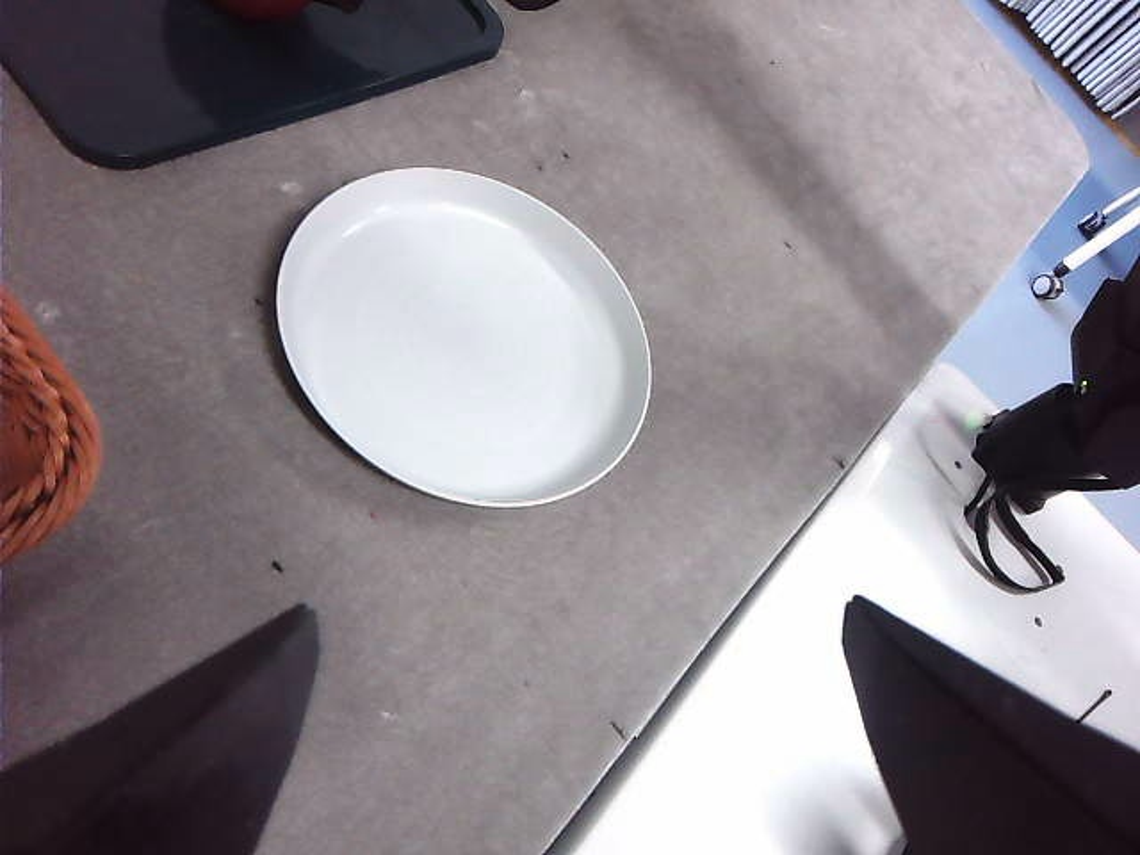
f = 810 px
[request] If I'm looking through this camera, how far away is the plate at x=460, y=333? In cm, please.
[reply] 40
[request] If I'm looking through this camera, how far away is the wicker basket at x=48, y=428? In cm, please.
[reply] 25
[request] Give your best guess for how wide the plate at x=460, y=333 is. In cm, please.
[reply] 19
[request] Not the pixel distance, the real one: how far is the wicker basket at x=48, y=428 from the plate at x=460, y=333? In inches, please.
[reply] 8
